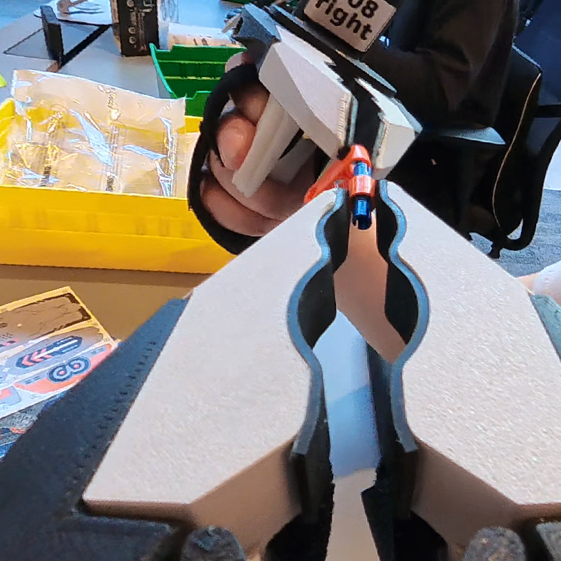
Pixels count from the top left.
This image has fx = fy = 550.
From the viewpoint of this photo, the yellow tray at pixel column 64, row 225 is 595mm away.
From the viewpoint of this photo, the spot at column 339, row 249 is 128mm away.
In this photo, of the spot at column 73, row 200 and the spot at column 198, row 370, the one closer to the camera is the spot at column 198, row 370.
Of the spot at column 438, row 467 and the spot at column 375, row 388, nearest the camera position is the spot at column 438, row 467.
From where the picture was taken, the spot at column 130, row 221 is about 591mm away.
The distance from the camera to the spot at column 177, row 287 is 622mm.
